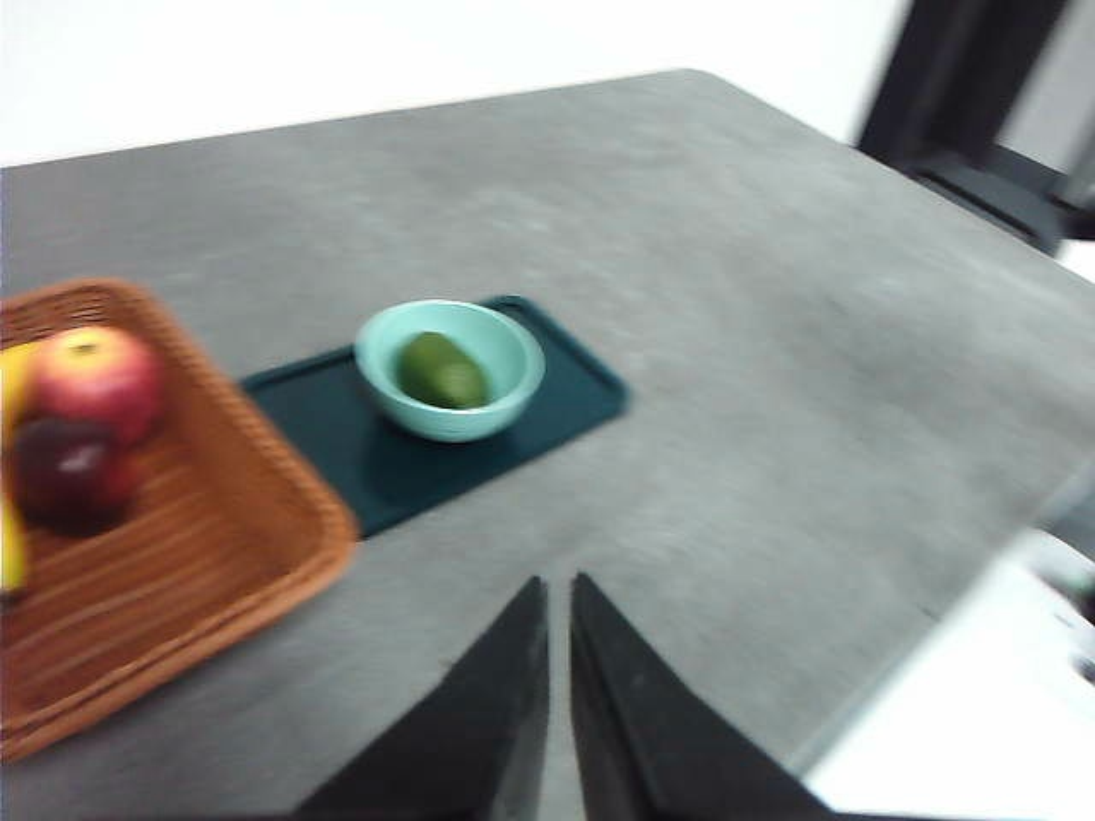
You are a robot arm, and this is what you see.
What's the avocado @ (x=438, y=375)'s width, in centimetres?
The avocado @ (x=438, y=375) has a width of 5.9 centimetres.
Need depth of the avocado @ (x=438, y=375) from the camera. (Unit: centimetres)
The camera sees the avocado @ (x=438, y=375) at a depth of 53.7 centimetres.
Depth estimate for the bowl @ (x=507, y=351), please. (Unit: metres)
The camera is separated from the bowl @ (x=507, y=351) by 0.579 metres.
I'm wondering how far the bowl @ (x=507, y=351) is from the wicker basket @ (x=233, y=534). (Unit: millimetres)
The real-world distance between the wicker basket @ (x=233, y=534) and the bowl @ (x=507, y=351) is approximately 226 millimetres.
